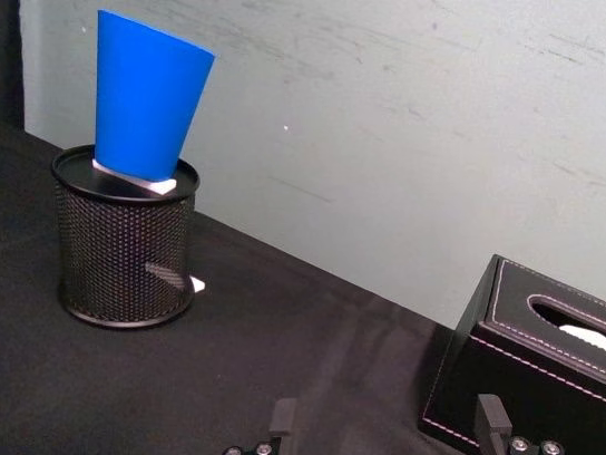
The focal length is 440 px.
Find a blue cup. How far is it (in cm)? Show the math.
Position in the image: (153, 73)
Endpoints: (108, 169), (158, 30)
Span in pixels = √((158 - 108)² + (169 - 30)²) = 148 px
True span ≈ 8.3 cm
Distance = focal length · true span / span in pixels = 440 · 8.3 / 148 = 24.7 cm
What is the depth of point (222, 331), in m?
0.322
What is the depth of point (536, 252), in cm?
67.1
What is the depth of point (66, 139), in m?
0.874
